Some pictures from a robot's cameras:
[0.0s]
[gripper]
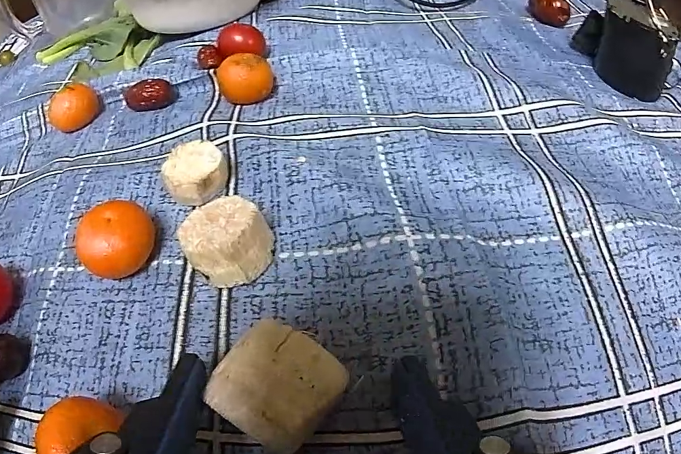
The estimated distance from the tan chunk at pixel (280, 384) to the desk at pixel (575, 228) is 13.4 cm.
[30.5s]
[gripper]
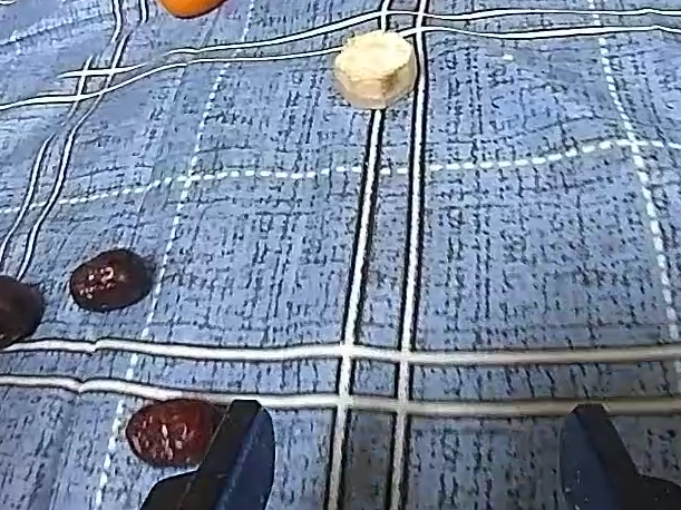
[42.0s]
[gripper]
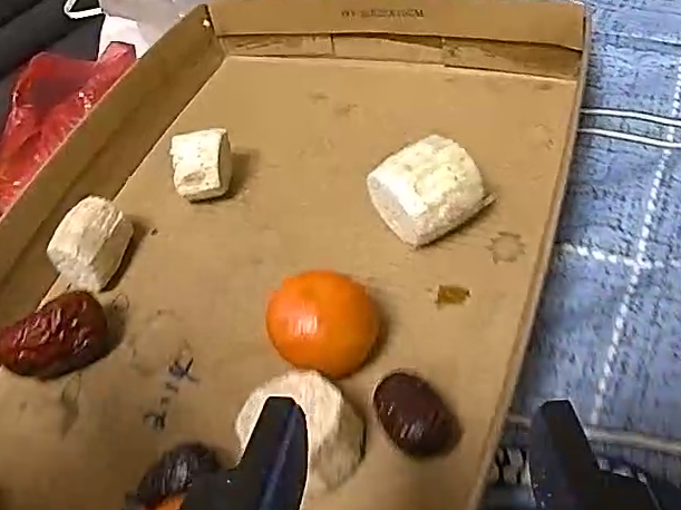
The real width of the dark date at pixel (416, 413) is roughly 1.9 cm.
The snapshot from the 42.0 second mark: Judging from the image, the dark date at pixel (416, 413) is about 2.8 cm long.
